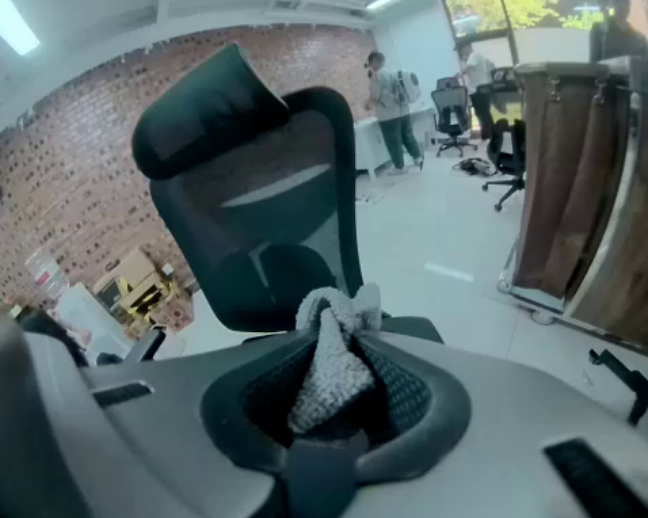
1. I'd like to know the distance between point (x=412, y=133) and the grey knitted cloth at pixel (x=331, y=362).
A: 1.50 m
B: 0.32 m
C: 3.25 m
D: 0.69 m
C
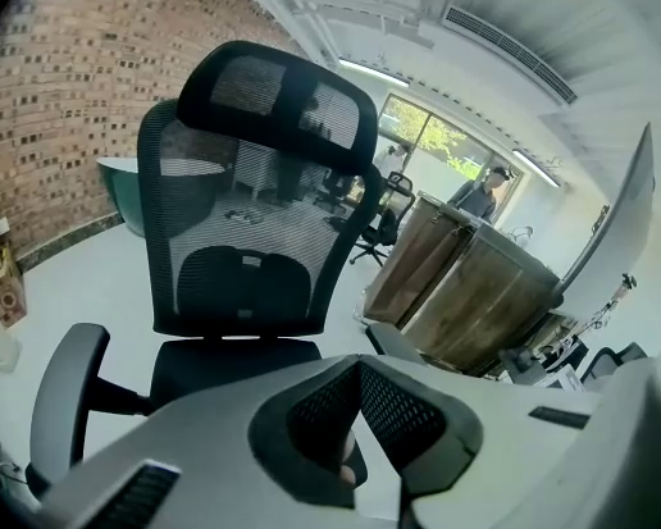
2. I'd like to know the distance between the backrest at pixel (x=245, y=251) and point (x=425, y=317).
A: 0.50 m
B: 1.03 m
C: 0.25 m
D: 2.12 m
B
